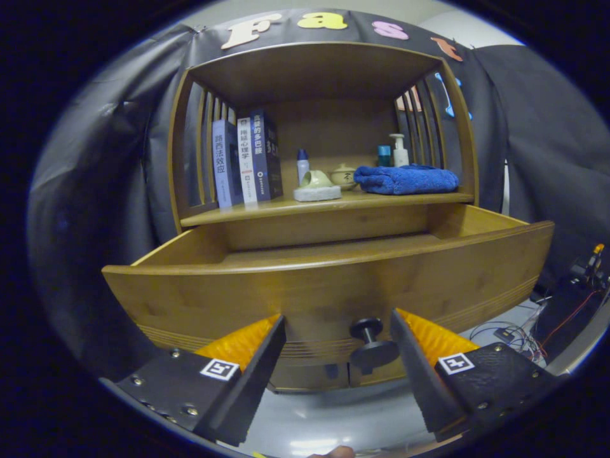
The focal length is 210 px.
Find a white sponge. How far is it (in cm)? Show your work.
Position in the image: (307, 194)
Edge pixels: (293, 195), (340, 192)
Apparent span = √((340 - 293)² + (195 - 192)²) = 47 px
Physical span ≈ 8.2 cm
Depth = focal length × physical span / apparent span = 210 × 8.2 / 47 = 36.6 cm
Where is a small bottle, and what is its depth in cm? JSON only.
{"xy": [302, 151], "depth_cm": 51.1}
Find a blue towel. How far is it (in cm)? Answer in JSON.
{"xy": [412, 179], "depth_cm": 33.0}
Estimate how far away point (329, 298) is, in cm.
13.9
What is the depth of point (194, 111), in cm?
43.8
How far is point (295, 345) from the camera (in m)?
0.150
